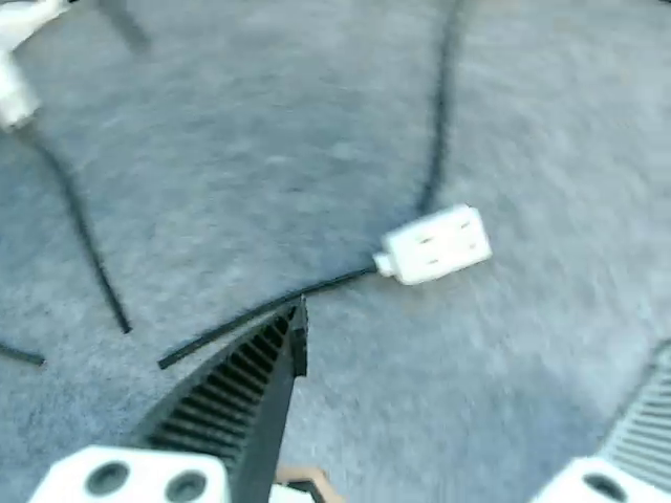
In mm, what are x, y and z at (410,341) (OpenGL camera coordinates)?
(49, -54, -271)

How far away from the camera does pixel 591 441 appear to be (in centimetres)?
25.2

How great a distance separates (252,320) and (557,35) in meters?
0.245

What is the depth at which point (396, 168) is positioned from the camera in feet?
0.929

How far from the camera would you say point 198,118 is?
30.6cm

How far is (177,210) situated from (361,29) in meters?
0.160

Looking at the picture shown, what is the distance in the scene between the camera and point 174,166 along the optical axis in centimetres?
30.5

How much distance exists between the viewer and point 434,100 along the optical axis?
28.5cm

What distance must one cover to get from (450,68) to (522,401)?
195 mm

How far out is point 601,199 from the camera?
267mm

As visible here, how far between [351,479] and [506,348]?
0.367 ft

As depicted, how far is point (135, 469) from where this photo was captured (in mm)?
77

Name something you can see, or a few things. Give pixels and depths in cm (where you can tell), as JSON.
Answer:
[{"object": "grey carpeted worktop", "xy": [262, 136], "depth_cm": 29.7}, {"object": "white outlet socket", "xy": [435, 245]}]

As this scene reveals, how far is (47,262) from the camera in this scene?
1.016ft

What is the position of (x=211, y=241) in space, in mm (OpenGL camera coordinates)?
(-70, 2, -294)
